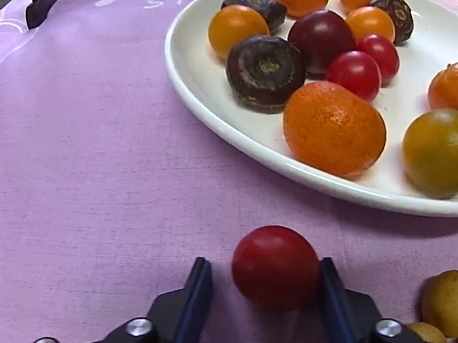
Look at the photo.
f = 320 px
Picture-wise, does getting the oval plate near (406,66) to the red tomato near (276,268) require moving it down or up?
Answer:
Down
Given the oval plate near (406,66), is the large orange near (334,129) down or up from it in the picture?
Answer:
Down
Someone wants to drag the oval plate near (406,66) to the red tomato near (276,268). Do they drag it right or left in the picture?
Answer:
Left
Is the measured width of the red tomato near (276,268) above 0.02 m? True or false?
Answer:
True
